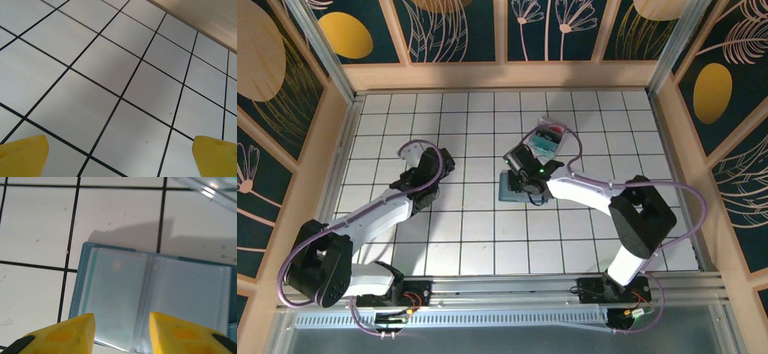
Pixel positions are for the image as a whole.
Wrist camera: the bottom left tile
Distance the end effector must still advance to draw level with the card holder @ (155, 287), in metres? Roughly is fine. About 0.06 m, forward only.
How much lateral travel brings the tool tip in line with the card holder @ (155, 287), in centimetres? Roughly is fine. Maybe 4 cm right.
